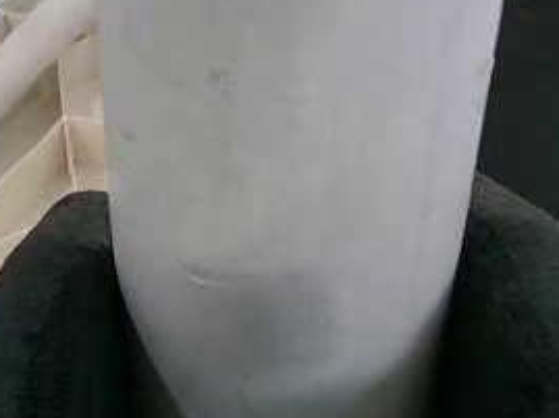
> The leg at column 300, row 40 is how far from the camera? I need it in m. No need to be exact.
0.06
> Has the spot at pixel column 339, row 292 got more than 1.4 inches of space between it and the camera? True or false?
True
